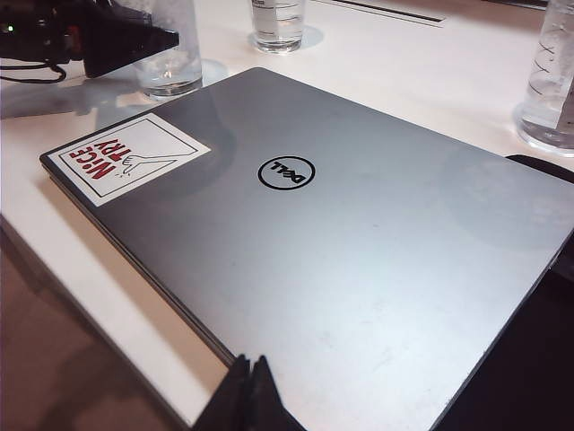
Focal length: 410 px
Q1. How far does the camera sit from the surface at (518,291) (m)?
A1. 0.201 m

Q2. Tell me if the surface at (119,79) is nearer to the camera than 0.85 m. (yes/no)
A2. Yes

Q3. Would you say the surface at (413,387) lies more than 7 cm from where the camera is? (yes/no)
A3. Yes

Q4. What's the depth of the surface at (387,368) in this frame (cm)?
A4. 17.5 cm

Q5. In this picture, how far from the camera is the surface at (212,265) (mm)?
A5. 223 mm

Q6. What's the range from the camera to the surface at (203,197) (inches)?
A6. 10.5 in

